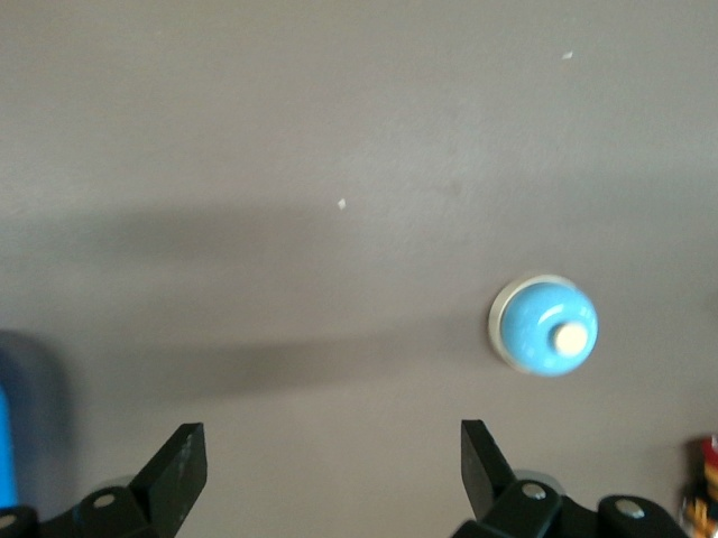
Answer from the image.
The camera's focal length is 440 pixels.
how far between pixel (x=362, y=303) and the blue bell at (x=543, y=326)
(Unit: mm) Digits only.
109
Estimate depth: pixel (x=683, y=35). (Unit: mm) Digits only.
273
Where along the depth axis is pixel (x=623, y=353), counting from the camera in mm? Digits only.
303
